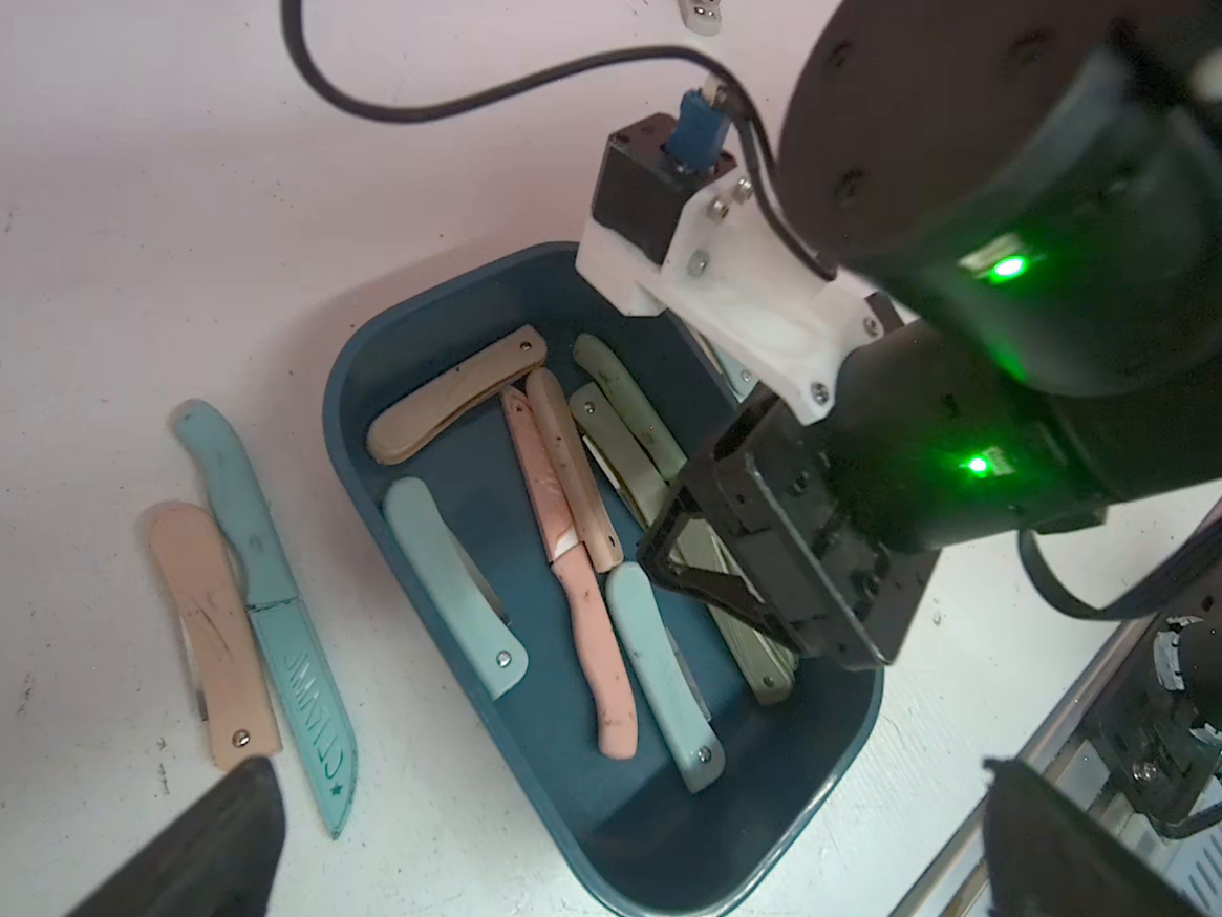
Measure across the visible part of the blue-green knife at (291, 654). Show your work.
Physical size ~ 16.3 cm
Edge pixels: (195, 400), (350, 807)
Size in the image = sqrt((350 - 195)**2 + (807 - 400)**2) = 436 px
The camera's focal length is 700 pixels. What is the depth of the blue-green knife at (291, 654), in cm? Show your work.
Distance = focal length * physical size / size in the image = 700 * 16.3 / 436 = 26.2 cm
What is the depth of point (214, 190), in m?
0.340
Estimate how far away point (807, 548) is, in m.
0.185
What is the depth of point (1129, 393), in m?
0.141
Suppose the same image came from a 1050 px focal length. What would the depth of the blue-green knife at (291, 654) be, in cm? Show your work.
Distance = focal length * physical size / size in the image = 1050 * 16.3 / 436 = 39.3 cm
